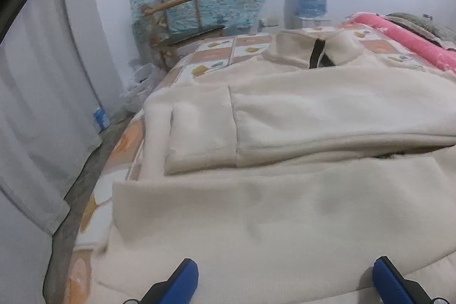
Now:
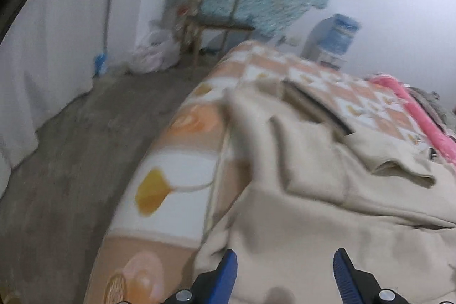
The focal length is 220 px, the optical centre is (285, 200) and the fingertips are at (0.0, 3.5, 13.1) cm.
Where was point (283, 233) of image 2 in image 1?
[143, 218]
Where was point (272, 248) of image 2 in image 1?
[139, 235]
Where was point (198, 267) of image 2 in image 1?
[92, 263]
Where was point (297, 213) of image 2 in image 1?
[154, 194]
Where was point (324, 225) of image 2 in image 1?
[188, 196]
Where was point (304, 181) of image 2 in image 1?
[178, 157]
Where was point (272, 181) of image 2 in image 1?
[156, 169]
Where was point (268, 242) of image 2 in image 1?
[131, 232]
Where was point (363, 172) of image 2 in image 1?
[269, 114]
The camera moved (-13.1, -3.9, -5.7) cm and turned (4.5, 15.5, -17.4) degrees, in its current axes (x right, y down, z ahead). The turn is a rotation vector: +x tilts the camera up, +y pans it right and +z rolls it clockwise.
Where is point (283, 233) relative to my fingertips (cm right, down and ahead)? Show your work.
Same point in image 1: (143, 218)
Lens distortion: too large to triangulate
Estimated depth ≈ 16.6 cm
Right of the camera = (x - centre x) * depth / focal length = (283 - 285) * 16.6 / 220 = -0.2 cm
Down from the camera = (y - centre y) * depth / focal length = (233 - 200) * 16.6 / 220 = 2.5 cm
Offset = (right, down, depth) - fingertips = (-0.2, 2.5, 16.6) - (0.0, 3.5, 13.1) = (-0.2, -1.0, 3.5) cm
Between the fingers? no
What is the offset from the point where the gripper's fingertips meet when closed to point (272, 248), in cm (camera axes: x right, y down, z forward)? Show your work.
Same point in image 1: (139, 235)
Lens distortion: too large to triangulate
Estimated depth ≈ 16.4 cm
Right of the camera = (x - centre x) * depth / focal length = (272 - 285) * 16.4 / 220 = -1.0 cm
Down from the camera = (y - centre y) * depth / focal length = (248 - 200) * 16.4 / 220 = 3.6 cm
Offset = (right, down, depth) - fingertips = (-1.0, 3.6, 16.4) - (0.0, 3.5, 13.1) = (-1.0, 0.1, 3.3) cm
Between the fingers? no
